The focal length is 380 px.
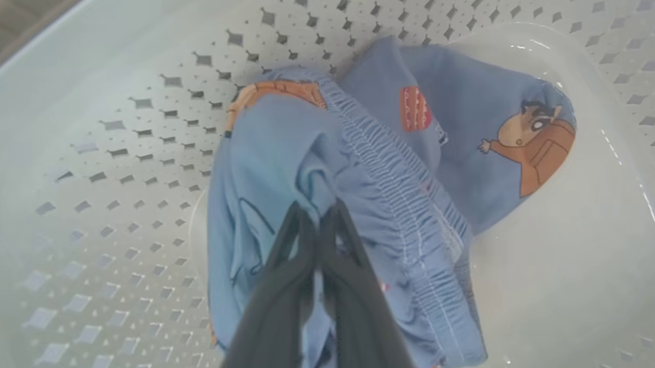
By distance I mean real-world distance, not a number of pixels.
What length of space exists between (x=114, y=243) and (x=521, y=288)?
198mm

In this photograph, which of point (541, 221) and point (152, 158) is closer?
point (152, 158)

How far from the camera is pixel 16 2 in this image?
0.273ft

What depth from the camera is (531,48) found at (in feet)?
0.636

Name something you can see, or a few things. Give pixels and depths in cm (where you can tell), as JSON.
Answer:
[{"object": "elastic waistband", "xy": [391, 195]}, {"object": "clothes", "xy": [266, 155]}, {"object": "basket", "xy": [66, 62], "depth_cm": 9.7}]

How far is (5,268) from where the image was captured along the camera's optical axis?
0.378 feet

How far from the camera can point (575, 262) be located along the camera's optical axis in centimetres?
19.8

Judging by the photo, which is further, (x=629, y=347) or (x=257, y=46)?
(x=629, y=347)

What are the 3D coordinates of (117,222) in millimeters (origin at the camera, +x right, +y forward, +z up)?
(-85, 154, -16)

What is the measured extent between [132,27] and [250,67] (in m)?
0.050

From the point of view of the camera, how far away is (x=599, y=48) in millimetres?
184

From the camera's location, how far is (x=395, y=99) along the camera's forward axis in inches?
6.27

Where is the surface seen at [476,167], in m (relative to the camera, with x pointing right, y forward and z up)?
(0.075, 0.190, 0.009)

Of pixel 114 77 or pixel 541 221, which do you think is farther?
pixel 541 221

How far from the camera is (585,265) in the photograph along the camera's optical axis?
19.7 centimetres

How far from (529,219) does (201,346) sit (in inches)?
6.99

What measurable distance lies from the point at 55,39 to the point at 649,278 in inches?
10.46

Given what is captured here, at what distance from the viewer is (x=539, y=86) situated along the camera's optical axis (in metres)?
0.185
